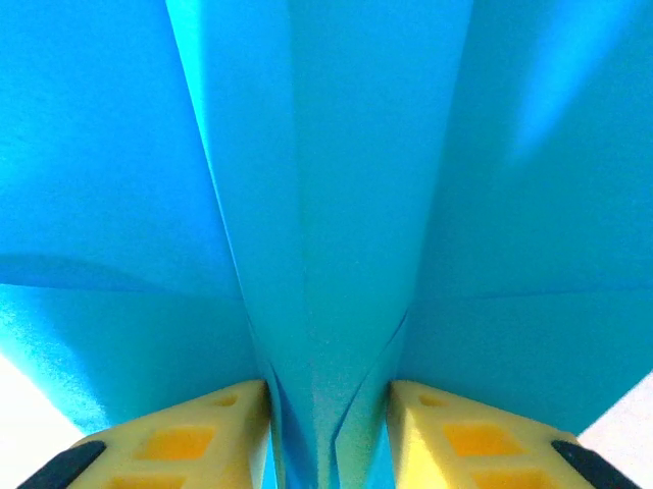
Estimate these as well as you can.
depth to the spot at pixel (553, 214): 8.0 centimetres
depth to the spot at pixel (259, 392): 8.4 centimetres
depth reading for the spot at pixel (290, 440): 9.0 centimetres
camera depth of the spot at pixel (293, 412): 8.7 centimetres
